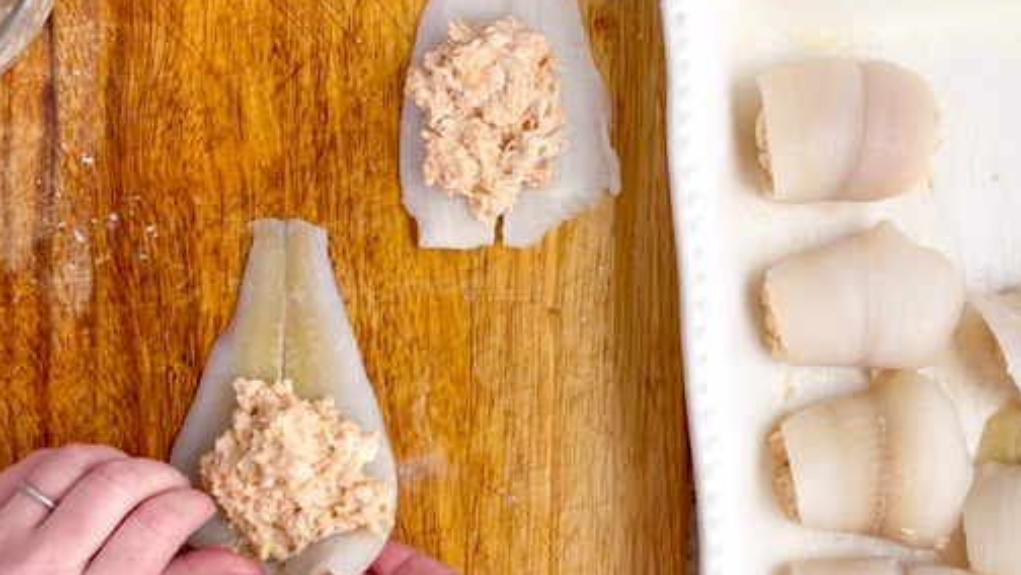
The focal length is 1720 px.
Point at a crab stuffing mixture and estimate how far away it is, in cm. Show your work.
Pixel: (489, 114)
Edge pixels: (489, 23), (489, 219)
Size in pixels = 219 - 23 = 196 px
Real size ≈ 9.5 cm
Depth = focal length * real size / size in pixels = 1720 * 9.5 / 196 = 83.4 cm
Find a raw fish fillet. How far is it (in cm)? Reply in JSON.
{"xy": [304, 357], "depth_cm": 83.9}
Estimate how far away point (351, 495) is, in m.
0.812
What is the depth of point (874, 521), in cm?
82.7
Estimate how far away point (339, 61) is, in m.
0.852
